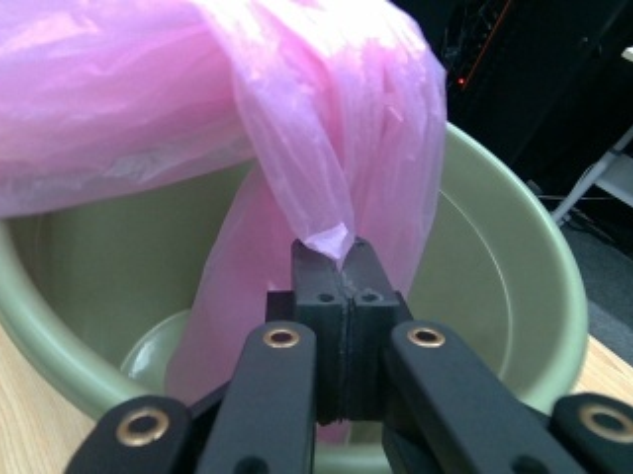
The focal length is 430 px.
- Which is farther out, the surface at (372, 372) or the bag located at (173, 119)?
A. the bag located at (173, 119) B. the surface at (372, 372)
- A
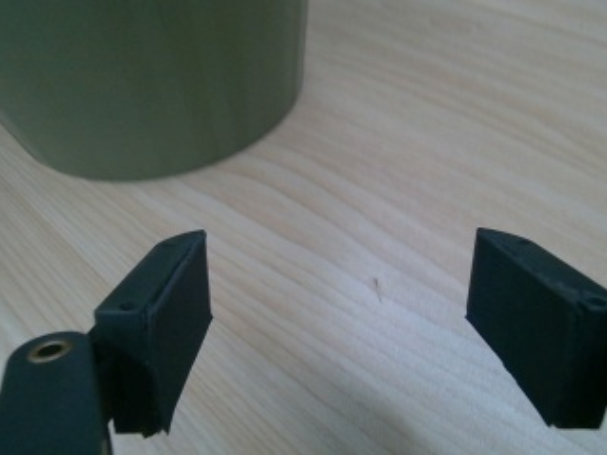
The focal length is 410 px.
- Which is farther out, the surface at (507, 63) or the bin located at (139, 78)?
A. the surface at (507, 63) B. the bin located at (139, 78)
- A
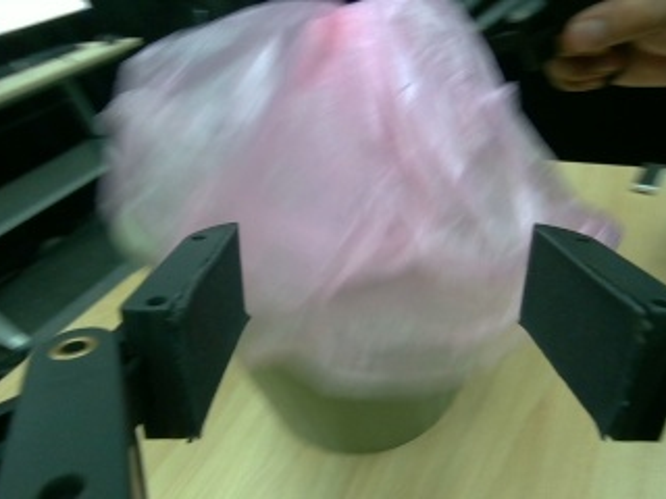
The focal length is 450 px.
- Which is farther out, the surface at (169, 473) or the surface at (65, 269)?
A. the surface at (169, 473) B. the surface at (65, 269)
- B
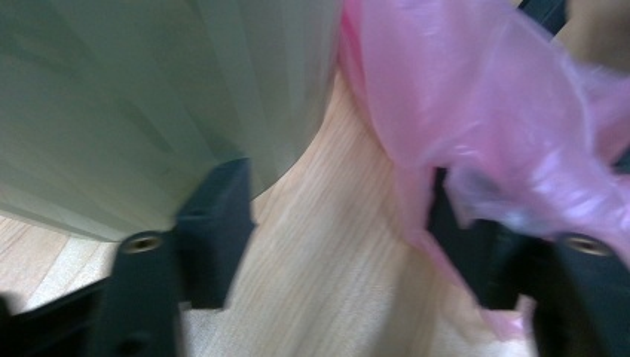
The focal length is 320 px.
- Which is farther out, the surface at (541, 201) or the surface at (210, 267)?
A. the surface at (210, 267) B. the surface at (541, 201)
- B
